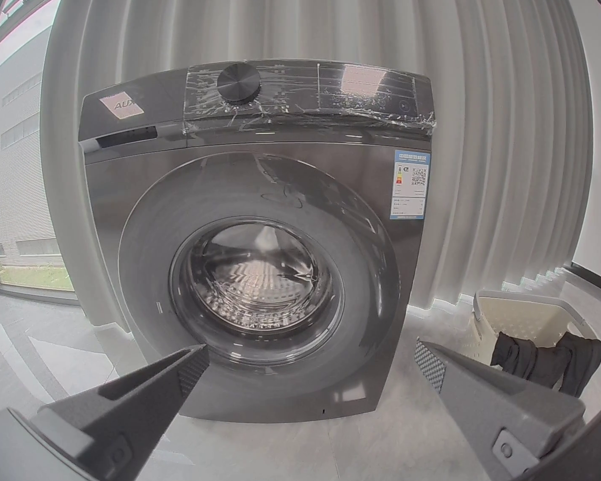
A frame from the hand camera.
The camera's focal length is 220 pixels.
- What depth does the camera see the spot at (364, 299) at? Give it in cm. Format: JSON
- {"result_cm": 34.8}
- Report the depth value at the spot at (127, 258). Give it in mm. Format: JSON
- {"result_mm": 300}
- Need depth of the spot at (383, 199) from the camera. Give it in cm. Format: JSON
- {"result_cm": 32.6}
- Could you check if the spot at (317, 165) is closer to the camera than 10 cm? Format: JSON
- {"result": false}
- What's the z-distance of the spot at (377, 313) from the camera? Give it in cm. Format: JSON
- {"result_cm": 35.1}
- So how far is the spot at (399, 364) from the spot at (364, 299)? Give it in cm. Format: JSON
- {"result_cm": 59.0}
